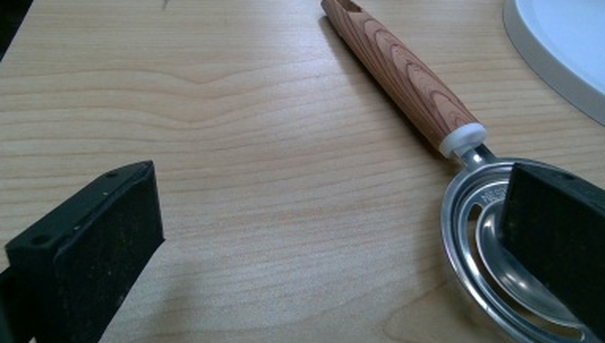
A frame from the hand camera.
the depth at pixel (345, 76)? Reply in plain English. The camera is separated from pixel (345, 76) by 17.2 centimetres.
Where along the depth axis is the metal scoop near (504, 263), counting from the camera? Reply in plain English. The depth of the metal scoop near (504, 263) is 11.1 centimetres.
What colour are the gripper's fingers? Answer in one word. Black
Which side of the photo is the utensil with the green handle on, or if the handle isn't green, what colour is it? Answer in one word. Brown
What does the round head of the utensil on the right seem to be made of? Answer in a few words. Shiny metal
